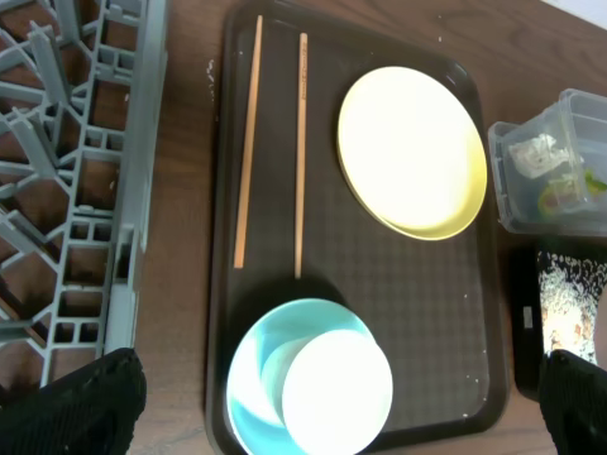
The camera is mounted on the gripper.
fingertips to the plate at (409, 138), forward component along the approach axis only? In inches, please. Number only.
14.4
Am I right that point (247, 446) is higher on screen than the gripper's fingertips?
no
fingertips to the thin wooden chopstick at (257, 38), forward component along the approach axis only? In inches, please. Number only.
13.7
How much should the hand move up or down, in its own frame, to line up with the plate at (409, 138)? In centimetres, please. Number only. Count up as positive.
-3.5
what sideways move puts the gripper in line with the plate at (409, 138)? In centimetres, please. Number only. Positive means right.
7.6
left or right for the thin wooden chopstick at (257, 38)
left
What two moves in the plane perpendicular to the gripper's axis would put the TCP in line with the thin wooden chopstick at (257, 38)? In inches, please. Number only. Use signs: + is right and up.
(-3.0, 2.5)
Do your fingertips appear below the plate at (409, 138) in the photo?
yes
